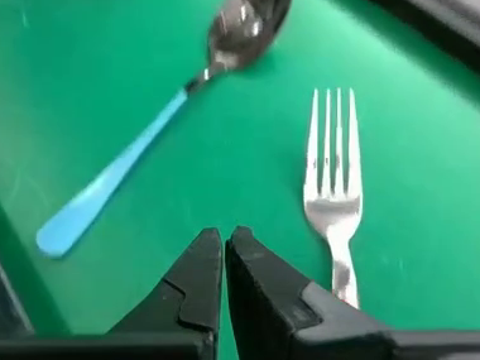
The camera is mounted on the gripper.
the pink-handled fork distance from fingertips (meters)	0.131
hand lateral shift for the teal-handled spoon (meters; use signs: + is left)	+0.032
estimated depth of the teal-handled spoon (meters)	0.255
